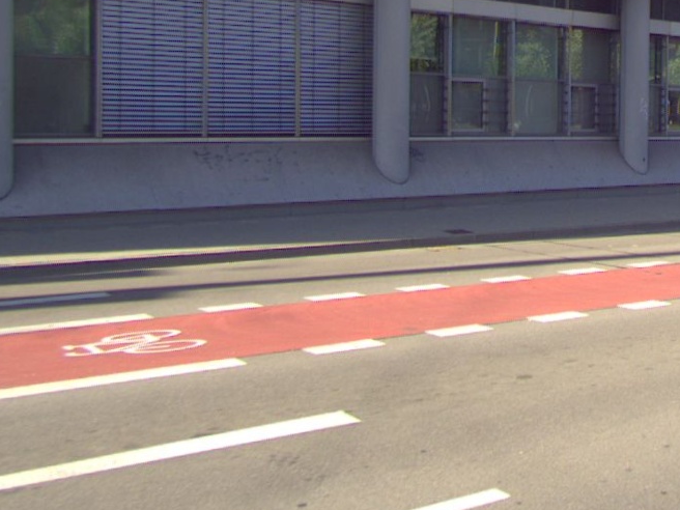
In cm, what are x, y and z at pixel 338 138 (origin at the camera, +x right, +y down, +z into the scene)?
(0, -181, 1712)

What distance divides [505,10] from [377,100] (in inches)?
136

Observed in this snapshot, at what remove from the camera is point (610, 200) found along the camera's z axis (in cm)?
1794

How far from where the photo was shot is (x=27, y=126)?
1510 cm

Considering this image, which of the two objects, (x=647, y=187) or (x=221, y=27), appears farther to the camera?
(x=647, y=187)

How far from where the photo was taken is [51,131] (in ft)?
49.9

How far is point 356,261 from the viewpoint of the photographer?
12.1 m

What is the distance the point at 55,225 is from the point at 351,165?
4564 mm

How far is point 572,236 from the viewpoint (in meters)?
14.4

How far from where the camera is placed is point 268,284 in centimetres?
1062

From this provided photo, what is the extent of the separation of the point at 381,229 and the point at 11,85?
523 cm

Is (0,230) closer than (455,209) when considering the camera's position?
Yes

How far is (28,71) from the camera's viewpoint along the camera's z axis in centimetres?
1498

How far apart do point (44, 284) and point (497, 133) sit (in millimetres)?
10069

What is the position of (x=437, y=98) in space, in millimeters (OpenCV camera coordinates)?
(1710, -2642, 18280)

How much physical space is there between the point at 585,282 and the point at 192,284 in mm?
3816

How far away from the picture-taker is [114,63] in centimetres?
1532

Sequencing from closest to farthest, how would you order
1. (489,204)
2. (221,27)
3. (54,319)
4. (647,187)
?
(54,319)
(221,27)
(489,204)
(647,187)

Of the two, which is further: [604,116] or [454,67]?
[604,116]

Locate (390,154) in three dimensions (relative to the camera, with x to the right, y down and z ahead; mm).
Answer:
(822, -1549, 17004)

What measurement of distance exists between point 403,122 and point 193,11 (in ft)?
11.9

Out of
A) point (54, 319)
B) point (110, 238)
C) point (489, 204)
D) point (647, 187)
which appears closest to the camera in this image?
point (54, 319)

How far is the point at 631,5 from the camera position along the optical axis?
19.8 meters
